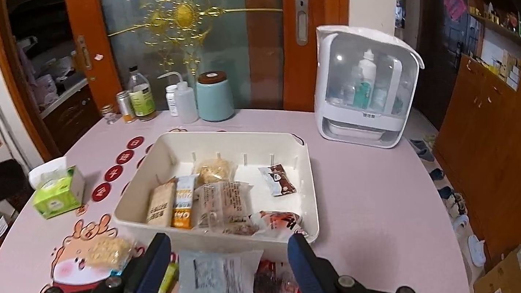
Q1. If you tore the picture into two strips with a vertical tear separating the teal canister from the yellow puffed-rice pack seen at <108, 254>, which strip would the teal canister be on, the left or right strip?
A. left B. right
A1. B. right

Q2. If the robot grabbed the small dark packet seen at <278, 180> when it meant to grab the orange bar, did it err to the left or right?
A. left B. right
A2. B. right

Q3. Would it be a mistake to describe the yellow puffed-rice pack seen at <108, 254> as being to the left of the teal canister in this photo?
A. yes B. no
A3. B. no

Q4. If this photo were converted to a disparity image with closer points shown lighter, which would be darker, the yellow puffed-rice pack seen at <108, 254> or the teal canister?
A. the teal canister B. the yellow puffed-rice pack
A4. A. the teal canister

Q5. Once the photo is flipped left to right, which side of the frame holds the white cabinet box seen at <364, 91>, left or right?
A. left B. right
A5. A. left

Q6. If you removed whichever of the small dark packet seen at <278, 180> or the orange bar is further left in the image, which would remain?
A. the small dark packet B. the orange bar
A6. A. the small dark packet

